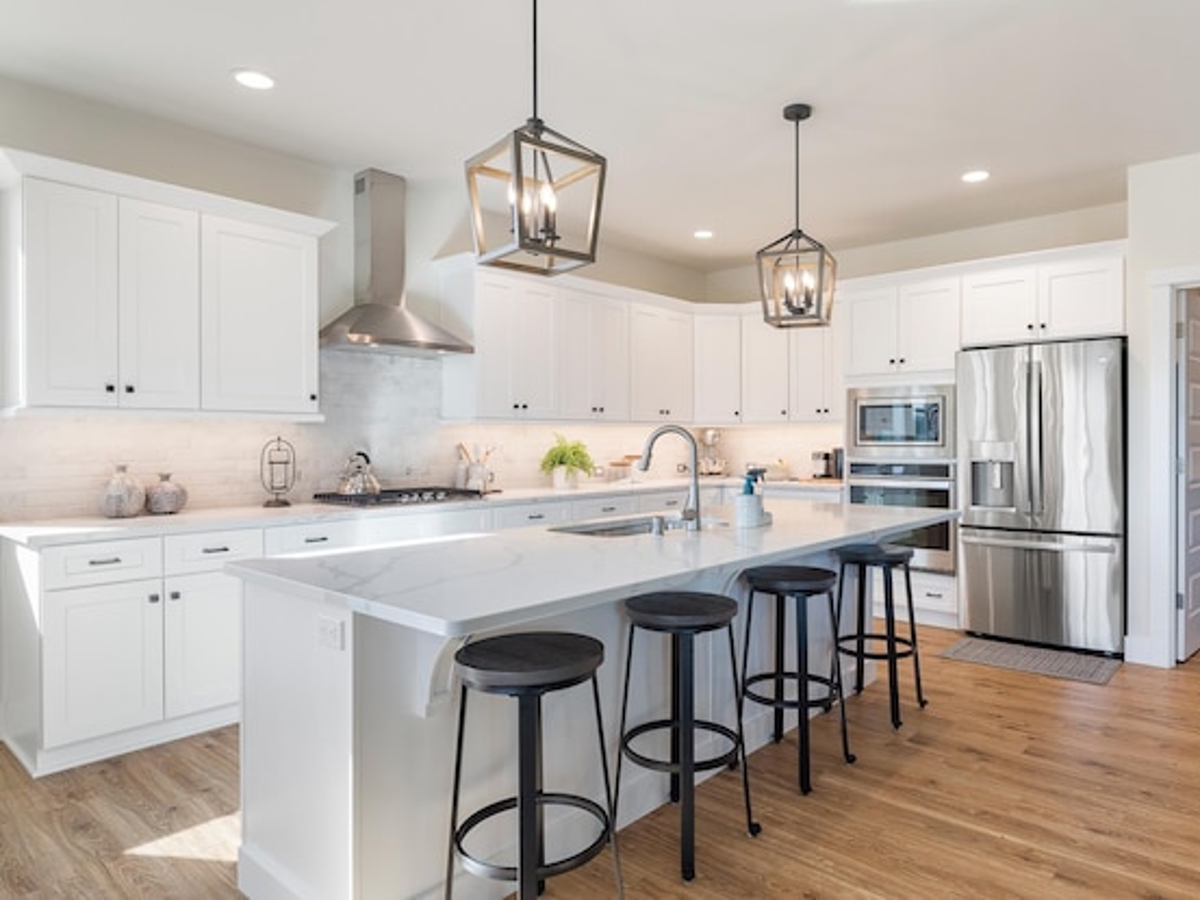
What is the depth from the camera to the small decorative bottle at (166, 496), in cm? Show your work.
Edges: (166, 472), (166, 515)
Real size across the view ≈ 19.3 cm
Apparent size = 515 - 472 = 43 px
Focal length ≈ 780 px
Distance from the camera = focal length * real size / apparent size = 780 * 19.3 / 43 = 350.1 cm
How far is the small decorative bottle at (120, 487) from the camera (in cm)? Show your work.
Edges: (123, 464), (123, 518)
Real size across the view ≈ 23.8 cm
Apparent size = 518 - 464 = 54 px
Distance from the camera = focal length * real size / apparent size = 780 * 23.8 / 54 = 343.8 cm
